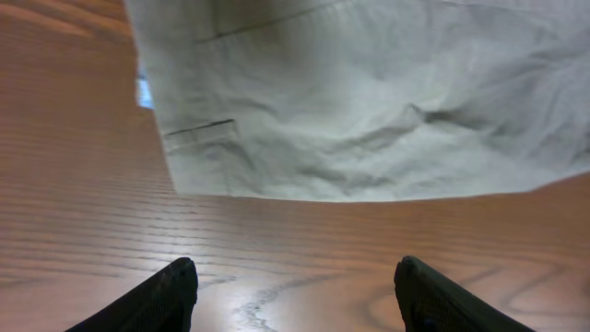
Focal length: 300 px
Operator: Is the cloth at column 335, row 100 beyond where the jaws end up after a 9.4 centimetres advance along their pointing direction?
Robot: yes
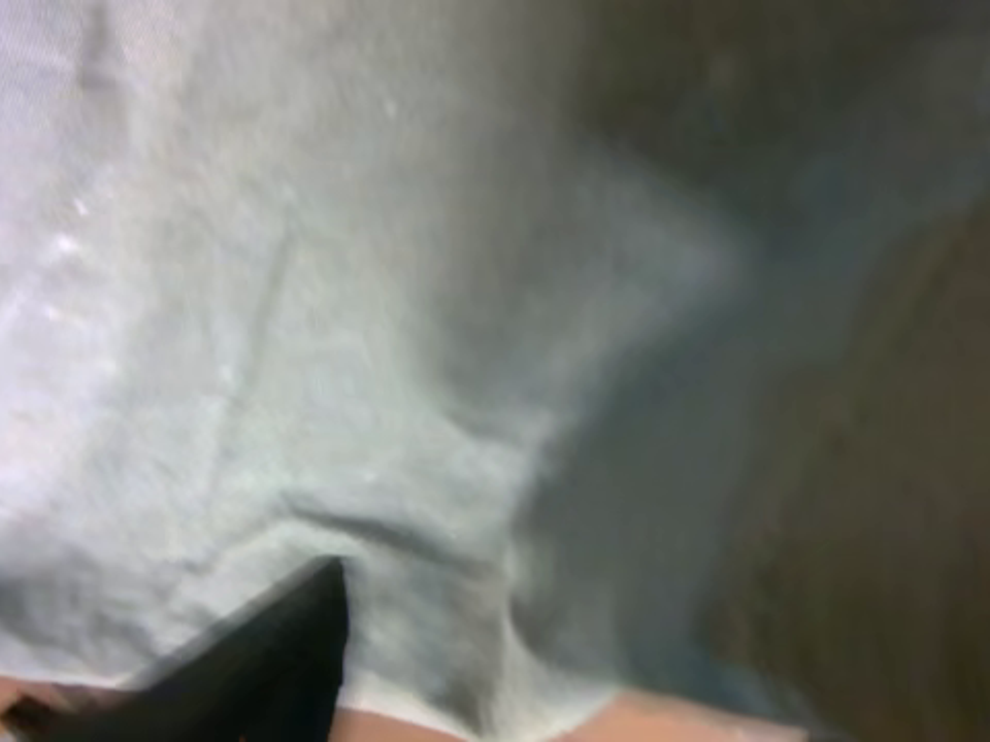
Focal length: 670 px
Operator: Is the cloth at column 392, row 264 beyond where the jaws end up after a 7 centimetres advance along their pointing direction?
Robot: no
